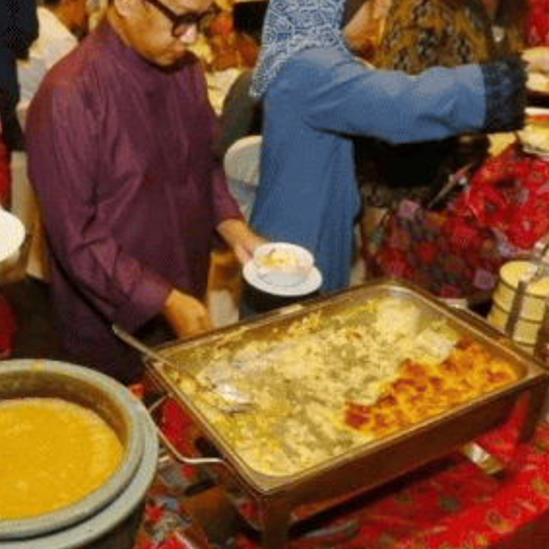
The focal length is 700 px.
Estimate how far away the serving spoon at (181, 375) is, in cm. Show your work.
Opposite edges: (112, 329), (250, 405)
True size across the line of sight ≈ 26.3 cm
Size in the image = √((250 - 112)² + (405 - 329)²) = 158 px
Distance from the camera = focal length × true size / size in the image = 700 × 26.3 / 158 = 116.5 cm
